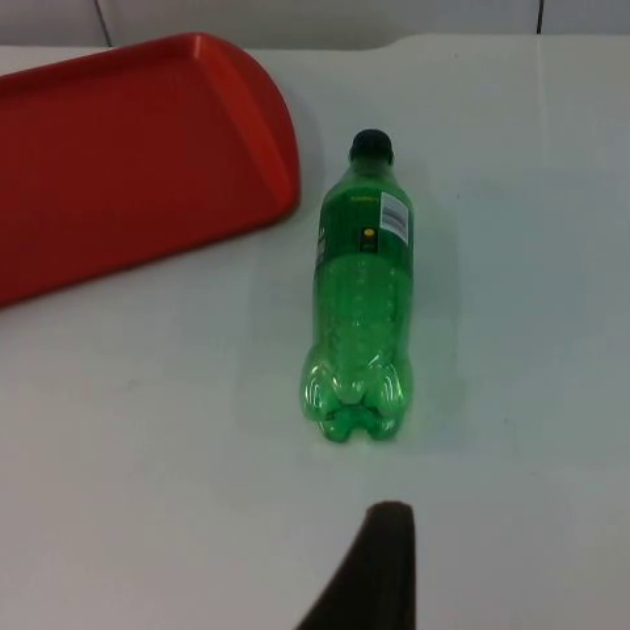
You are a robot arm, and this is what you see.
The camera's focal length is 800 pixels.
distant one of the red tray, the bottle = the red tray
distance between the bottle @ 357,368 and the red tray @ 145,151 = 31 centimetres
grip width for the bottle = 6 centimetres
